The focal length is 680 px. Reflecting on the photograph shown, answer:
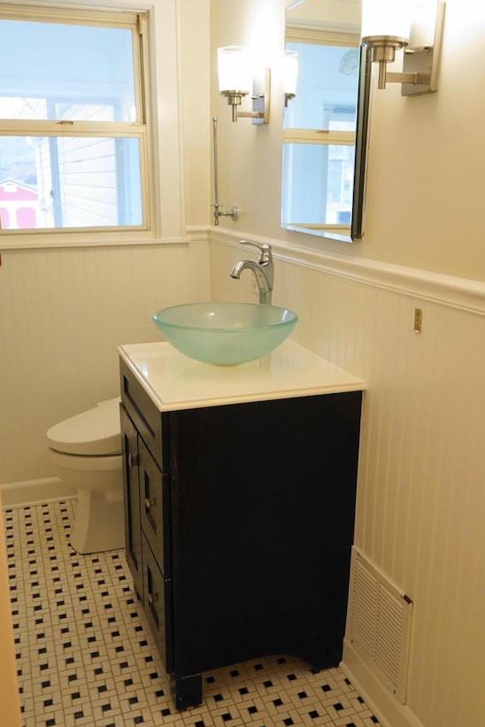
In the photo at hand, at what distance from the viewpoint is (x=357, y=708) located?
183 cm

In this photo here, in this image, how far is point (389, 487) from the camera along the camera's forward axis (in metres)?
1.69

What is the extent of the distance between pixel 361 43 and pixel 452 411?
798 millimetres

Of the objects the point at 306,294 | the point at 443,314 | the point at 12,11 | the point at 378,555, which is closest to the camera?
the point at 443,314

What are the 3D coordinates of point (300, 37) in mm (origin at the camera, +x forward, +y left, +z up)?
(1958, -167, 938)

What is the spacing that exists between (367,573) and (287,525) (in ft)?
0.83

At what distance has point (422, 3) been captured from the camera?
1377 mm

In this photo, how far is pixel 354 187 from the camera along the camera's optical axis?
1717mm

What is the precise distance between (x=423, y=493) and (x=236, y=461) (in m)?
0.46

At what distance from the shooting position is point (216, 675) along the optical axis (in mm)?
1980

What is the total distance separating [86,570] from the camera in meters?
2.50

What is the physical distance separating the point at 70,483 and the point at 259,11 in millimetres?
1768

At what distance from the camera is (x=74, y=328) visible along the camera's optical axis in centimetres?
285

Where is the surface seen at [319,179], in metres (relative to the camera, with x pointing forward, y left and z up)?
(1.91, -0.22, 0.52)

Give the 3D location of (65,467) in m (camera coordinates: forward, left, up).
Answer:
(2.45, 0.63, -0.37)

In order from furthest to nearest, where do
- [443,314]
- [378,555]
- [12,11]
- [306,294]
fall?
[12,11]
[306,294]
[378,555]
[443,314]

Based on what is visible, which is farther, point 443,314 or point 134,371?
point 134,371

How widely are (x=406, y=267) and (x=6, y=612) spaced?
1252 mm

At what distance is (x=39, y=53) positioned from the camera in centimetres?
266

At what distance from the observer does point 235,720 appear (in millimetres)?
1807

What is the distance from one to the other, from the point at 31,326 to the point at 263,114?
127 centimetres

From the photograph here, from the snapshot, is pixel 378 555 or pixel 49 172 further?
pixel 49 172

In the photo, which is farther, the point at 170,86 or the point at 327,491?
the point at 170,86
